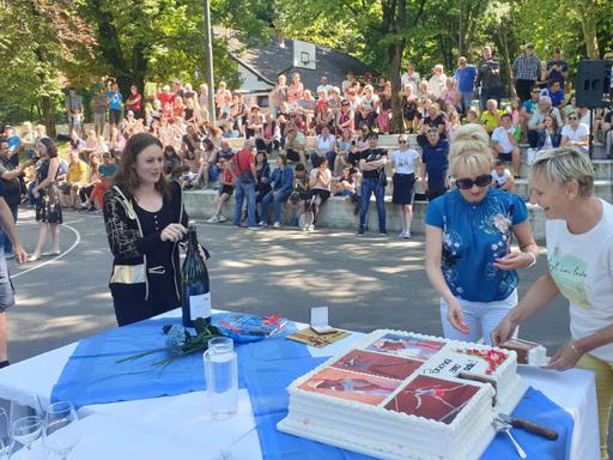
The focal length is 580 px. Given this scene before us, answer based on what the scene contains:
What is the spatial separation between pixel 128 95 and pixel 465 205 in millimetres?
28100

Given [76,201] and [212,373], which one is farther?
[76,201]

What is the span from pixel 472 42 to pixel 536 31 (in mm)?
9362

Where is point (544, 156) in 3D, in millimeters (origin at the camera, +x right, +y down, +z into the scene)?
(916, -284, 2214)

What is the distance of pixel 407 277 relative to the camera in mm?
7715

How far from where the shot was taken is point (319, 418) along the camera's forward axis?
178 centimetres

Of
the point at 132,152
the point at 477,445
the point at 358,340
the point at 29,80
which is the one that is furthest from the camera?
the point at 29,80

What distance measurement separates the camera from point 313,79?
1602 inches

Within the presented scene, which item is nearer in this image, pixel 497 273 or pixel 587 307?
pixel 587 307

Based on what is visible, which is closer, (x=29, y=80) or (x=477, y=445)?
(x=477, y=445)

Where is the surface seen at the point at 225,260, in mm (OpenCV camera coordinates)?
(-1255, 472, 9116)

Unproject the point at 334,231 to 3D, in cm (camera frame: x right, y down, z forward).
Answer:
(56, 3, 1143)

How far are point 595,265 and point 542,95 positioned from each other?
12.3 metres

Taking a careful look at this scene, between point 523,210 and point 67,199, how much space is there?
1565 centimetres

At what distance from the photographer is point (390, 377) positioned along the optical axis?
6.24 ft

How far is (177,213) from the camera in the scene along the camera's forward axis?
10.8 ft

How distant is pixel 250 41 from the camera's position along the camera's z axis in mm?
29110

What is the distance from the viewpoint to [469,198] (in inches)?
113

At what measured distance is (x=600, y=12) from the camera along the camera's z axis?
72.5ft

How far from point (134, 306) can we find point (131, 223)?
1.49 feet

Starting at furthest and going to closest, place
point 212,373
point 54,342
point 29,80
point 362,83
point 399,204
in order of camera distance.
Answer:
point 362,83 > point 29,80 > point 399,204 > point 54,342 > point 212,373

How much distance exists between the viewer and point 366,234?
36.5 ft

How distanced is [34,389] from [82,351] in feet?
1.20
